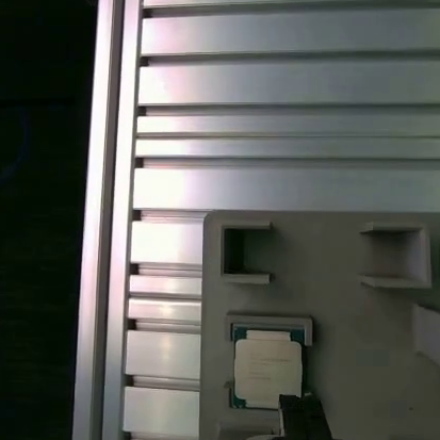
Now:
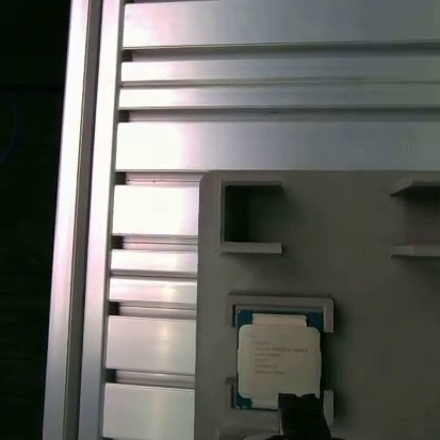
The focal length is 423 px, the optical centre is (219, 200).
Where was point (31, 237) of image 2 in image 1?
[40, 244]
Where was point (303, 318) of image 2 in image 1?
[287, 334]
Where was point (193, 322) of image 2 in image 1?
[198, 336]
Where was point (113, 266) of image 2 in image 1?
[131, 289]
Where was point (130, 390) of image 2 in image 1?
[145, 392]
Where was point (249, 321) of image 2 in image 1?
[244, 336]
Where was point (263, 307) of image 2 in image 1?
[255, 325]
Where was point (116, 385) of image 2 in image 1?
[134, 388]
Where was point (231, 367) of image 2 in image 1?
[229, 373]
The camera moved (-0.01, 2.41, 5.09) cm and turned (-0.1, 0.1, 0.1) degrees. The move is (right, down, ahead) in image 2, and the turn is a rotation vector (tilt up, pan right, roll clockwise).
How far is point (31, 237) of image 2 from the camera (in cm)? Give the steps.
Match in image 1: (40, 244)
Lens distortion: small
Corrected for the turn = (40, 244) rotated by (0.1, -0.1, -0.1) degrees = (39, 244)
Shift in x = 39 - 31 = 8 px, too small to triangulate
Depth ≈ 108.5 cm
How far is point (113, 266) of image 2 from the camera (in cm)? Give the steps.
Match in image 1: (131, 289)
Lens distortion: small
Corrected for the turn = (131, 289) rotated by (0.1, -0.1, -0.1) degrees = (130, 288)
Shift in y = 288 - 266 = 22 px
Pixels from centre = 288 - 200 = 88 px
Depth = (focal length × move down - pixels from centre × move ahead) / shift = (423 × 2.41 - 88 × 5.09) / 22 = (1019.43 - 447.92) / 22 = 571.51 / 22 = 26.0 cm
